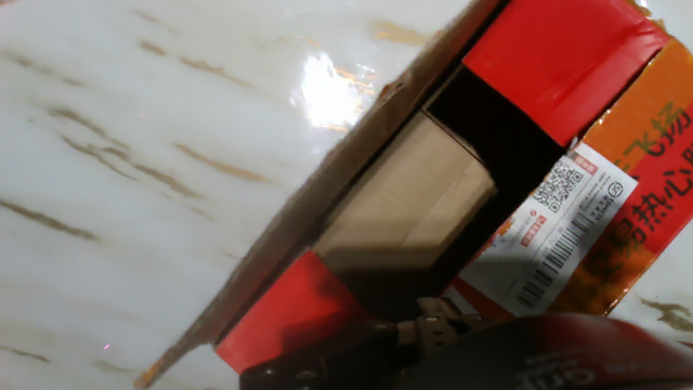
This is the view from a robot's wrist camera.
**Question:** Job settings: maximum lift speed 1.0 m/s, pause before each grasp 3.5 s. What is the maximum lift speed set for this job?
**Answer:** The maximum lift speed is 1.0 m/s.

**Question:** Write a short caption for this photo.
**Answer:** Open cardboard box on a marbled surface

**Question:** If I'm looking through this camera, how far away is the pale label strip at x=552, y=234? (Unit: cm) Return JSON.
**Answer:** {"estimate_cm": 19.7}

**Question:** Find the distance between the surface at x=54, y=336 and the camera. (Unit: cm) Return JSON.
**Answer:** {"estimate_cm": 34.4}

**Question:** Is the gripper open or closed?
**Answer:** It's hard to tell, because the gripper is dark and only partly in view at the bottom edge.

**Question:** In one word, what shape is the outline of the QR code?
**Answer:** Square

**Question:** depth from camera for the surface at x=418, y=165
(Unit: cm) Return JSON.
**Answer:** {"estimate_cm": 34.4}

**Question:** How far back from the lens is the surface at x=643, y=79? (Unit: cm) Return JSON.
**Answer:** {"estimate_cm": 19.5}

